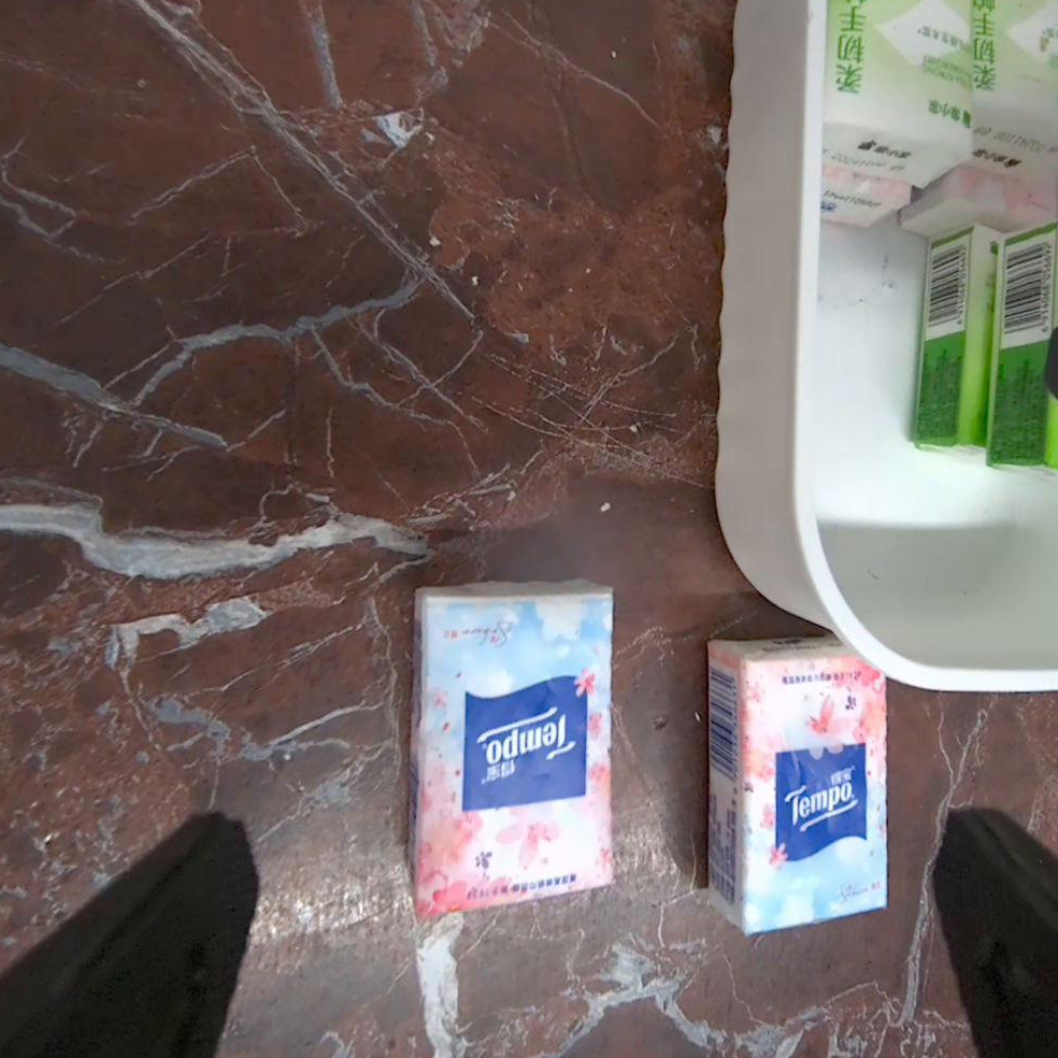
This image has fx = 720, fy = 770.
Of the blue label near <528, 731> and the box near <801, 843>, the narrower object in reality is the blue label.
To place the blue label at the box near <801, 843>, the robot would have to move it horizontally to the right in the image.
